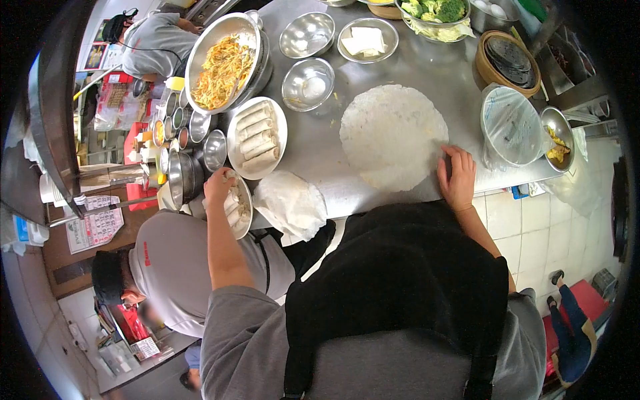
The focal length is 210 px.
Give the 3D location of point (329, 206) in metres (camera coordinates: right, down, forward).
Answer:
(0.043, -0.006, 0.547)

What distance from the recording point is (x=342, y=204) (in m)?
0.529

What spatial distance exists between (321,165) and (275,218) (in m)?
0.220

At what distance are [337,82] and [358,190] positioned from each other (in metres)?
0.295

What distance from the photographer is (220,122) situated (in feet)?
2.266

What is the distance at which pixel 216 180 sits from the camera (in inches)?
21.36

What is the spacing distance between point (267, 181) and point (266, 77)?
333 mm

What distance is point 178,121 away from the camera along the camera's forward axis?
68.4cm

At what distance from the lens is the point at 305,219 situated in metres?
0.587

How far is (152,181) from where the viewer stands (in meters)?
1.064

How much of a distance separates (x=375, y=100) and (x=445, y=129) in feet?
0.588

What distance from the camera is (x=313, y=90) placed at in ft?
1.623

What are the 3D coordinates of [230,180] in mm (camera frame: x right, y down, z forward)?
(-257, -86, 595)

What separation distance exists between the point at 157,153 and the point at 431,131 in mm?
1198

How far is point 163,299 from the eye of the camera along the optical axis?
1.415ft

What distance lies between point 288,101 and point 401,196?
0.378 metres

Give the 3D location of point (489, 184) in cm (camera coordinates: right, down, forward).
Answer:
(40.0, -5.4, 33.8)

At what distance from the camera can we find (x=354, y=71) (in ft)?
1.433
